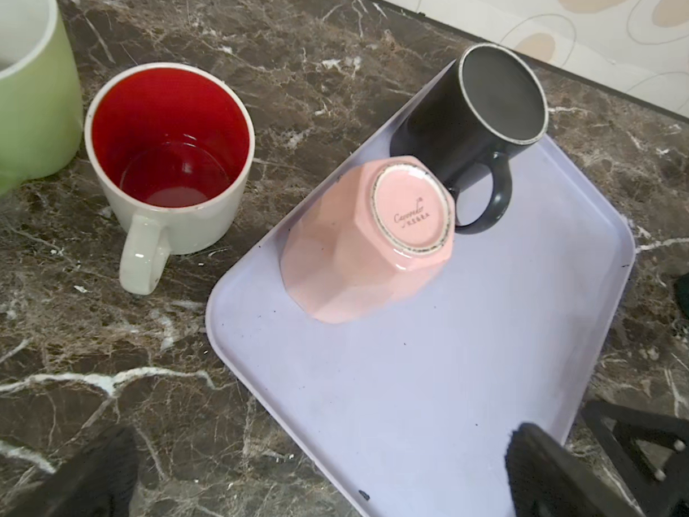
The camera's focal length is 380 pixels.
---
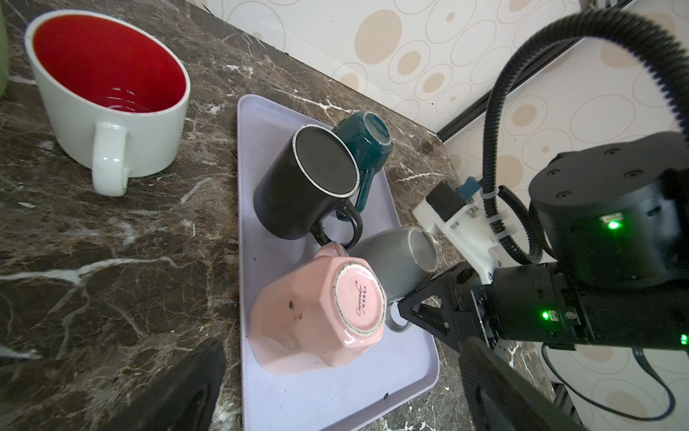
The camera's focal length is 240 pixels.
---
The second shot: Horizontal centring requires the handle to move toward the right.
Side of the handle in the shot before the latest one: left.
